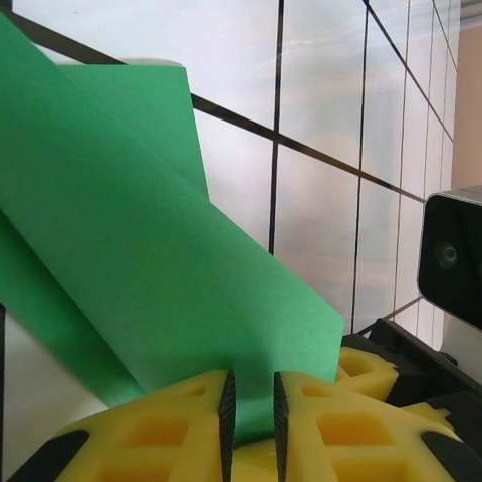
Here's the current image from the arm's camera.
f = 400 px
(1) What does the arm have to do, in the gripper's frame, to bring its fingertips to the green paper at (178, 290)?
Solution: 1.6 cm to the left, 2.6 cm up, 0.2 cm forward
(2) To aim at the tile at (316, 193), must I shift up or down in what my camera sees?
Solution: up
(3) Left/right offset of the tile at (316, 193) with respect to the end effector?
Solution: 3.0 cm to the right
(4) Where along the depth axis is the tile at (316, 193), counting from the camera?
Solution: 18.7 cm
